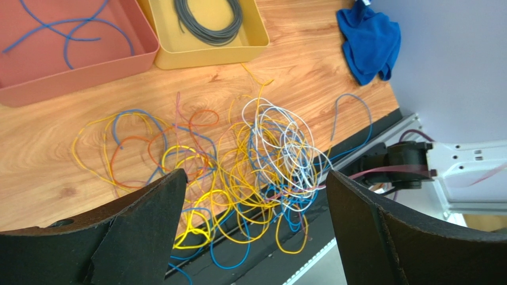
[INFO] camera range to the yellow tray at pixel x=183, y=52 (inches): 14.0
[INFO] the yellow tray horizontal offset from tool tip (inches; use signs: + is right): -4.0
